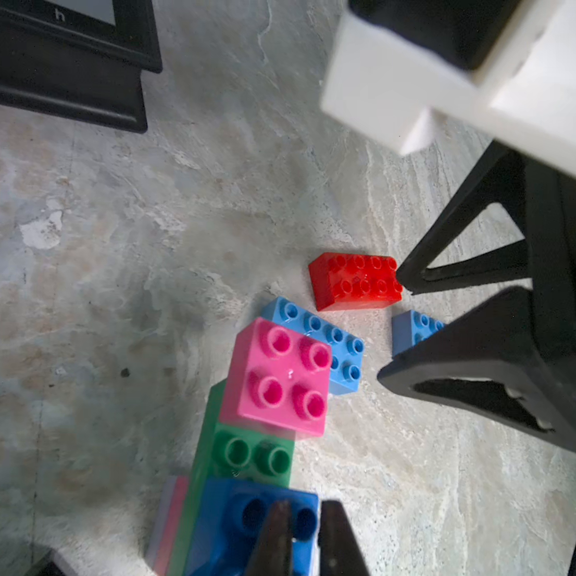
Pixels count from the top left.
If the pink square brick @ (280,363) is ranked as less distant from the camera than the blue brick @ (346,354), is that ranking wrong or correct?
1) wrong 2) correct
2
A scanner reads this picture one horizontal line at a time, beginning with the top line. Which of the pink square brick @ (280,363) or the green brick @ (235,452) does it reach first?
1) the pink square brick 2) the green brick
1
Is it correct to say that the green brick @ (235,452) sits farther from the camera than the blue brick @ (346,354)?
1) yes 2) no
2
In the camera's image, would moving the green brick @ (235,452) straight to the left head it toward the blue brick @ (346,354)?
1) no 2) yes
1
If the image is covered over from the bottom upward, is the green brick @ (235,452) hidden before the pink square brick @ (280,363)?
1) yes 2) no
1
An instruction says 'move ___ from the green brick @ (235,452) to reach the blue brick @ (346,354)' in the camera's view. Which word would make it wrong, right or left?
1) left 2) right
1
